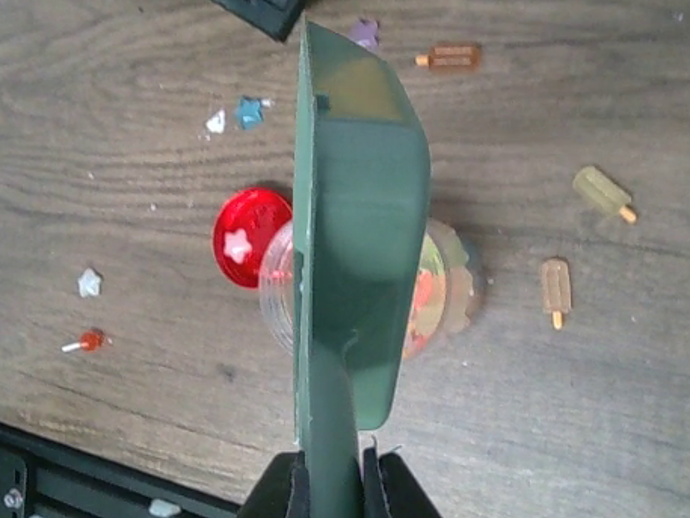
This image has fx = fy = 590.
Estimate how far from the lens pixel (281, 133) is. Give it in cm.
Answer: Close to 38.5 centimeters.
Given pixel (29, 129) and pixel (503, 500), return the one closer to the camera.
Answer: That's pixel (503, 500).
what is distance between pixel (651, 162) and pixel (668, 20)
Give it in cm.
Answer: That's roughly 7.0 centimeters.
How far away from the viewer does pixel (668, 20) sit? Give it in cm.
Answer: Looks like 29.7 centimeters.
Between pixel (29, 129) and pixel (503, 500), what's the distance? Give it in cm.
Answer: They're about 45.7 centimeters apart.
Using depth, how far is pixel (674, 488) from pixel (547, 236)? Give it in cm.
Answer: Somewhere around 13.9 centimeters.
